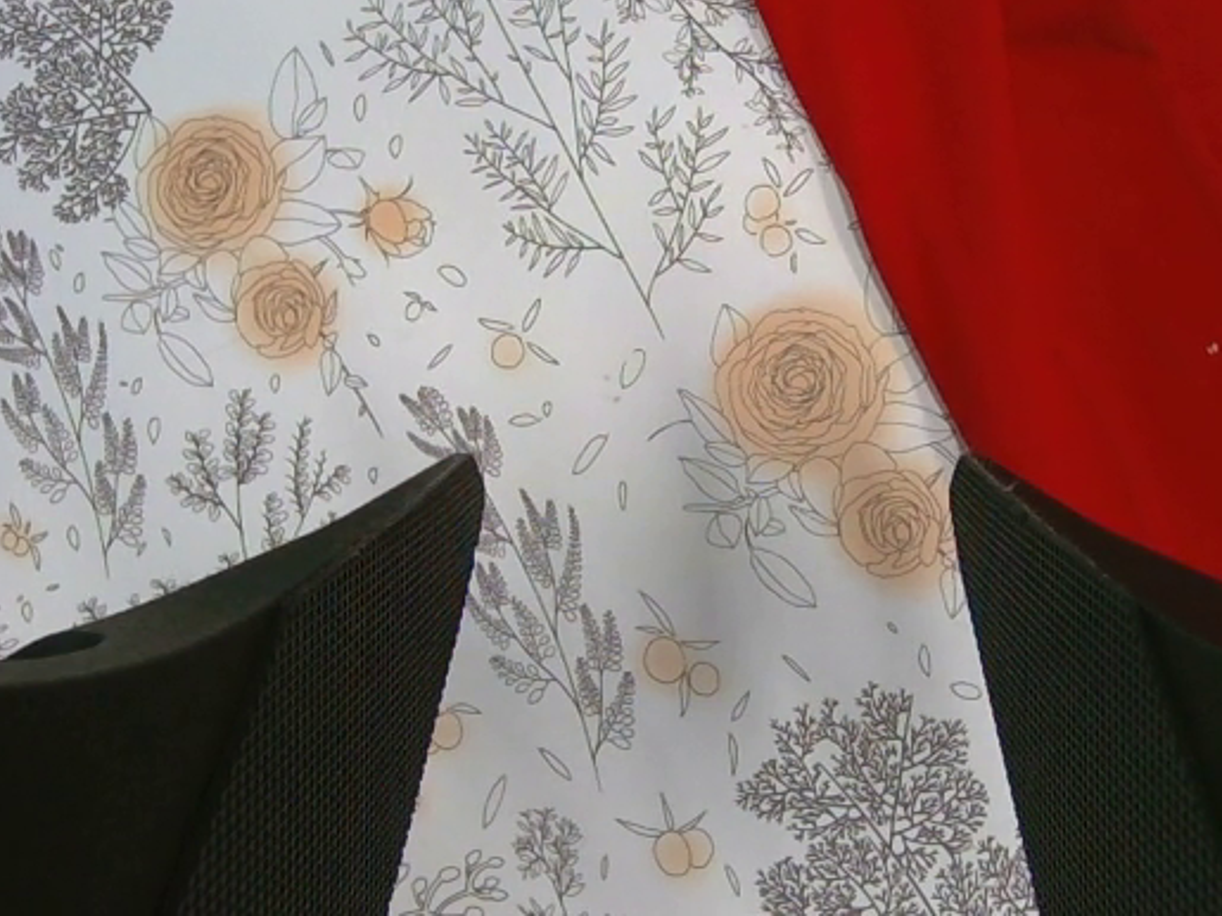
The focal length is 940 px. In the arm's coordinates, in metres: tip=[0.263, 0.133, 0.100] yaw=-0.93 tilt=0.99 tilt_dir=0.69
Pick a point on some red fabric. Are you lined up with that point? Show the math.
Red fabric: pixel (1130, 39)
Spot straight below the gripper: (744, 471)
Offset right in the image ≈ 0.098 m
Offset up in the image ≈ 0.108 m
Image right, in the arm's axes = (cos(yaw), sin(yaw)) = (cos(-0.93), sin(-0.93)) = (0.598, -0.802)
Image up, in the arm's axes = (-sin(yaw), cos(yaw)) = (0.802, 0.598)
Move = offset right × image right + offset up × image up = 0.098 × (0.598, -0.802) + 0.108 × (0.802, 0.598) = (0.145, -0.014) m
Goal = tip + move = (0.263, 0.133) + (0.145, -0.014) = (0.408, 0.119) m
Length of the move = √(0.145² + (-0.014)²) = 0.146 m
Lined up (within 0.02 m)? 0.146 ≥ 0.02, so no
